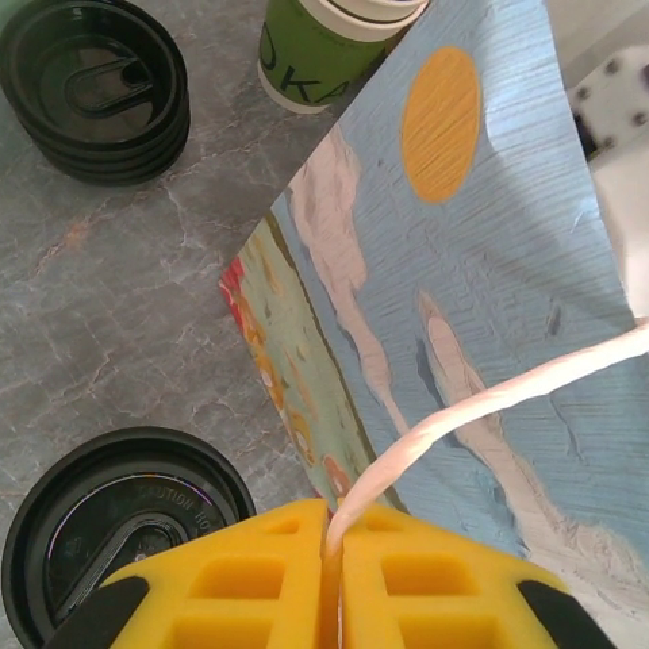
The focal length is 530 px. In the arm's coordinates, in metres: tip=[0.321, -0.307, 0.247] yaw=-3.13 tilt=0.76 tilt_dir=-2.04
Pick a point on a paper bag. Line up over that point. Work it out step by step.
Paper bag: at (480, 311)
Going straight down, the gripper lands at: (213, 479)
Offset right in the image ≈ 0.042 m
Offset up in the image ≈ 0.044 m
Image right, in the arm's axes = (cos(yaw), sin(yaw)) = (cos(-3.13), sin(-3.13)) = (-1.000, -0.012)
Image up, in the arm's axes = (-sin(yaw), cos(yaw)) = (0.012, -1.000)
Move = offset right · image right + offset up · image up = 0.042 · (-1.000, -0.012) + 0.044 · (0.012, -1.000) = (-0.041, -0.045) m
Target = tip + move = (0.321, -0.307) + (-0.041, -0.045) = (0.280, -0.352) m
Length of the move = √((-0.041)² + (-0.045)²) = 0.061 m
Lined up already (within 0.02 m)? 0.061 ≥ 0.02, so no
